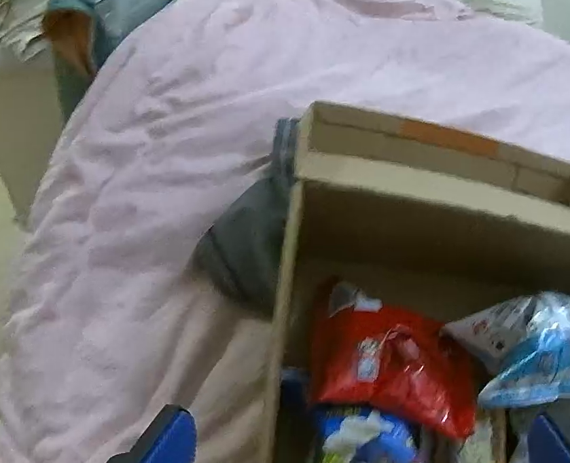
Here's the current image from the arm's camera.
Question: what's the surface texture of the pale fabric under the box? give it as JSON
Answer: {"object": "pale pink fabric", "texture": "wrinkled"}

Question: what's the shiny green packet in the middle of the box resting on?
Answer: There's no shiny green packet in the middle; the one there is red, and it's resting on a blue packet.

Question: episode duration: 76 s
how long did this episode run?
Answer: The episode ran for 76 s.

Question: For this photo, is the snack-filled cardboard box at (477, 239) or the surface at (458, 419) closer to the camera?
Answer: The surface at (458, 419).

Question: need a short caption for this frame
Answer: An open cardboard box of colourful packets sits on a rumpled pale pink sheet.

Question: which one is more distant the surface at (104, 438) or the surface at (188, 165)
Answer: The surface at (188, 165).

